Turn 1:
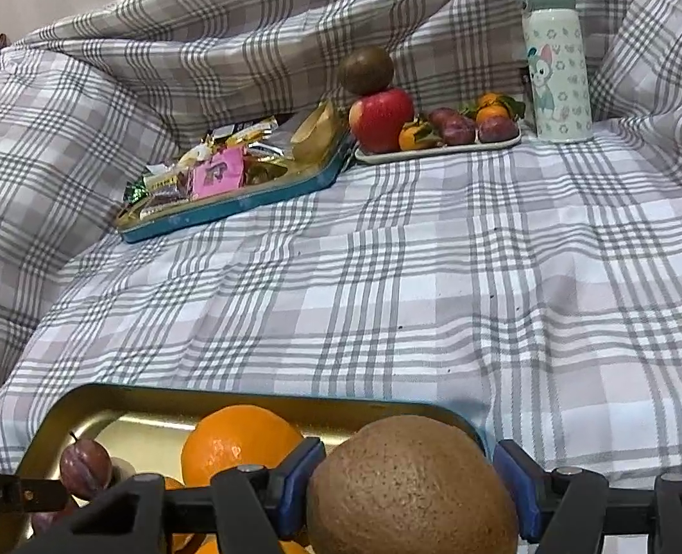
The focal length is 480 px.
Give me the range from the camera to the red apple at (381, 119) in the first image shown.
0.517 m
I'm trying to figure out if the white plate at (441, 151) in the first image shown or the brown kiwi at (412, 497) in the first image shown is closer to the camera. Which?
The brown kiwi
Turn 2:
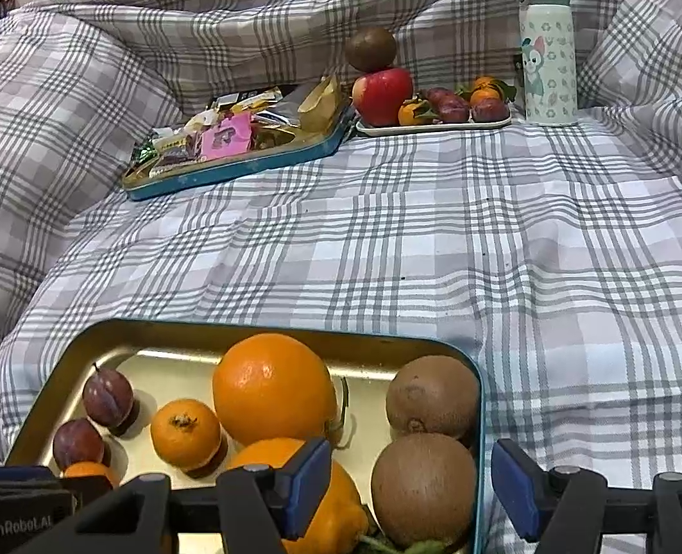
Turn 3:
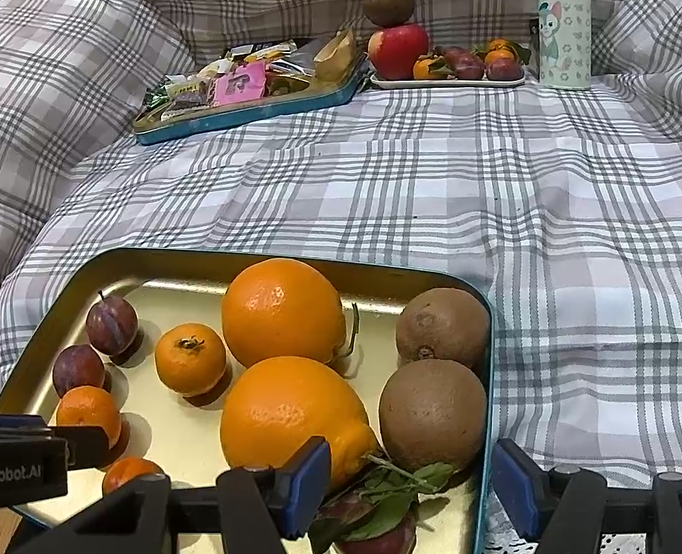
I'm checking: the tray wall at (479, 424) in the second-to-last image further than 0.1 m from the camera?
Yes
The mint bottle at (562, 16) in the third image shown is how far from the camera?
0.454 m
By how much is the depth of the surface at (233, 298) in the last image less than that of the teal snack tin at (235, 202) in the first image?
0.252 m
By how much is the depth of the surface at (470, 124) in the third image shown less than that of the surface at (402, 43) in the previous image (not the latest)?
0.143 m
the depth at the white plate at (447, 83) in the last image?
0.521 m
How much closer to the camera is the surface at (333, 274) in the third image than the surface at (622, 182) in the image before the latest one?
0.074 m
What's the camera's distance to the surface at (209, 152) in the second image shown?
0.569 m
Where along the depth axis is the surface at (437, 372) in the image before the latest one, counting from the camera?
0.254 m
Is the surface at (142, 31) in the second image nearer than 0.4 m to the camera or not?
No
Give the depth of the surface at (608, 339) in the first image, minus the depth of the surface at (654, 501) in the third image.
0.172 m
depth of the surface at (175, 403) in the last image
0.282 m
